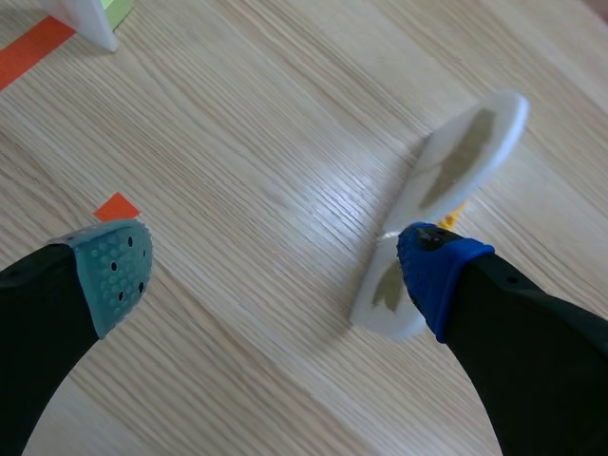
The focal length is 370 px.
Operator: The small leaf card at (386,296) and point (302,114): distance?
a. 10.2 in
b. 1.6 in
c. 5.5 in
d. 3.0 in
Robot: c
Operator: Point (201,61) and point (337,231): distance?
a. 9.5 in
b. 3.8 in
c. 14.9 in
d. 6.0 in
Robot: d
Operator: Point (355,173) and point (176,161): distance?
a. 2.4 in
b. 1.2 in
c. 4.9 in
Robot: c
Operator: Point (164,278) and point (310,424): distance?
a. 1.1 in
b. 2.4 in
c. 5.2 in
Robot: c
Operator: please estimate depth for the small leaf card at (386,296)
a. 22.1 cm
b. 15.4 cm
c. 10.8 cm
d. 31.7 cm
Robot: a
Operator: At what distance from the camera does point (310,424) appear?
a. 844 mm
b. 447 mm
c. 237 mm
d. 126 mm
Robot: c
